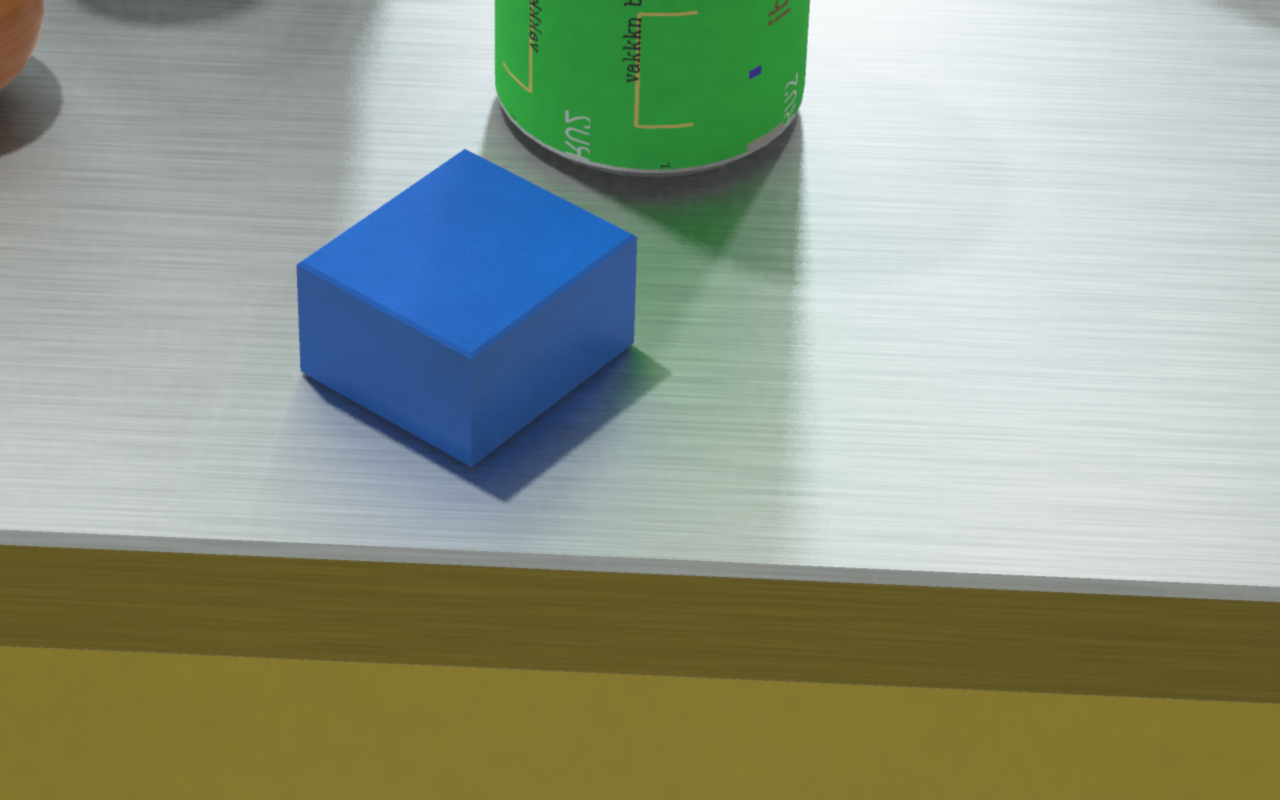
The surface at (291,219) lies at roughly 824 millimeters from the camera.
The segment joining the block located at (467,305) and the surface at (46,119) has a length of 135 millimeters.
The block located at (467,305) is at a depth of 759 millimeters.
The vector from the surface at (291,219) to the surface at (577,348) has a length of 80 millimeters.
